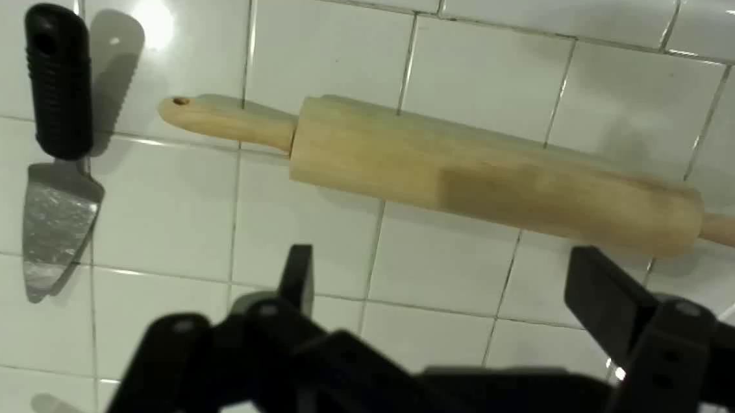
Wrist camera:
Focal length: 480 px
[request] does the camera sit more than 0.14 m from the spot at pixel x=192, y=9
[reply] Yes.
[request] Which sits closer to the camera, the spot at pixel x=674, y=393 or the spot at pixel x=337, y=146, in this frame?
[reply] spot at pixel x=674, y=393
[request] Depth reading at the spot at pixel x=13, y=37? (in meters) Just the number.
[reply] 0.327
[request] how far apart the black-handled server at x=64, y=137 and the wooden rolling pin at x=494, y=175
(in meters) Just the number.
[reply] 0.293
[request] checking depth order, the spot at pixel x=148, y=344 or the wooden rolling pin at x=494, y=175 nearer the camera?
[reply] spot at pixel x=148, y=344
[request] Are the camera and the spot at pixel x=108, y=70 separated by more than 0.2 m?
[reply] Yes.
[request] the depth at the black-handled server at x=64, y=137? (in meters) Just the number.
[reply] 0.325
